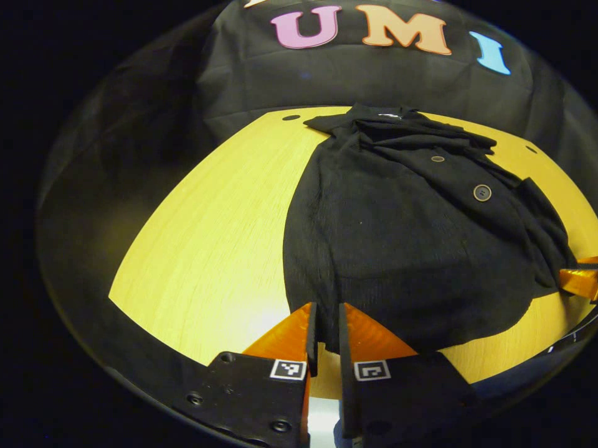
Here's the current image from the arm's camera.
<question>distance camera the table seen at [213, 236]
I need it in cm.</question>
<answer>21.0 centimetres</answer>
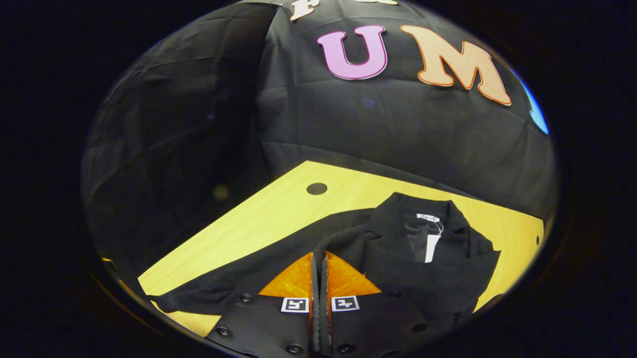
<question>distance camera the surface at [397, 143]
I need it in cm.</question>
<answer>49.7 centimetres</answer>
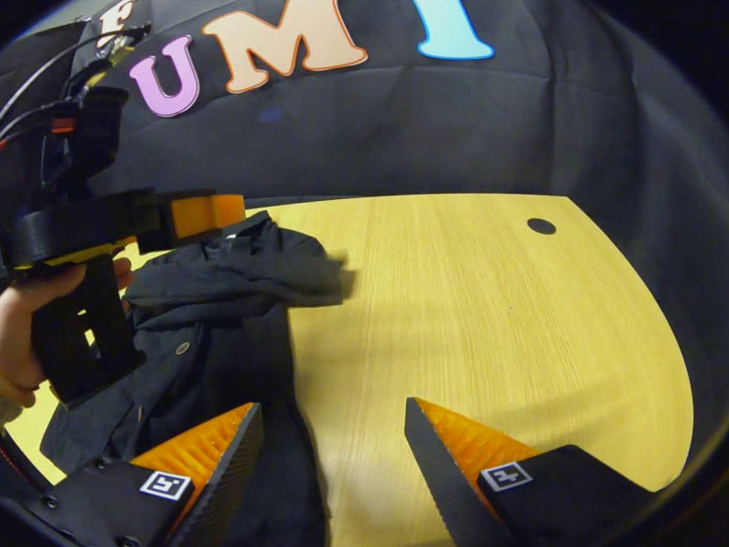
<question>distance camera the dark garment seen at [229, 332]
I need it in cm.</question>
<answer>31.9 centimetres</answer>
